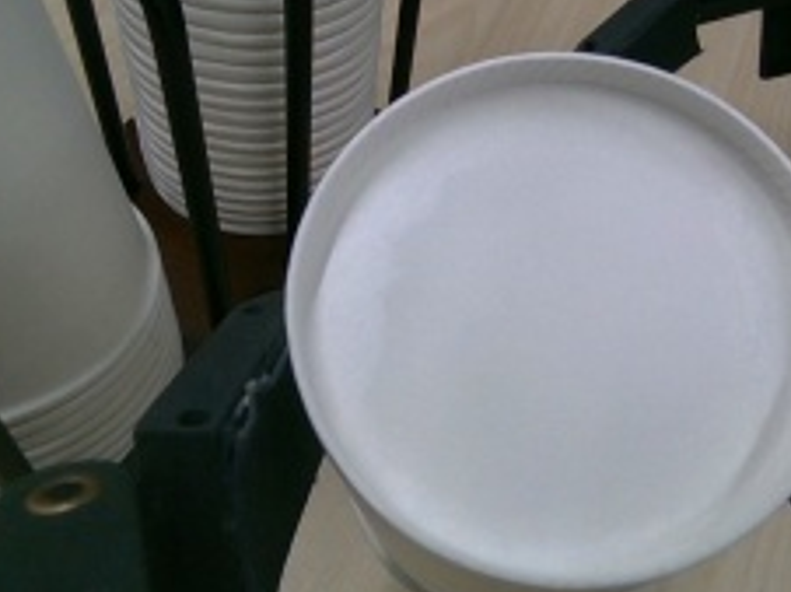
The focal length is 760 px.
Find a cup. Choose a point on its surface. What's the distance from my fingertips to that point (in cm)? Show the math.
Where the fingertips would meet: at (534, 341), depth: about 11.4 cm
Cup: at (568, 306), depth: about 7.7 cm
Forward = object depth - fingertip depth = 7.7 - 11.4 = -3.7 cm
Right of the fingertips: about 0.0 cm
Down from the fingertips: about -0.6 cm
Total distance = sqrt(forward^2 + right^2 + down^2) = sqrt((-3.7)^2 + 0.0^2 + (-0.6)^2) = 3.7 cm
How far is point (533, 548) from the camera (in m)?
0.069
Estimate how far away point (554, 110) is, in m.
0.081
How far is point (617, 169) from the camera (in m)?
0.080
